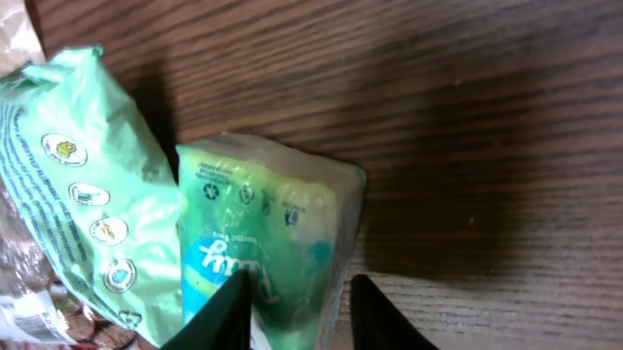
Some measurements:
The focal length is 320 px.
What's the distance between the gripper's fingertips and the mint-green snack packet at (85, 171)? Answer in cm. 8.1 cm
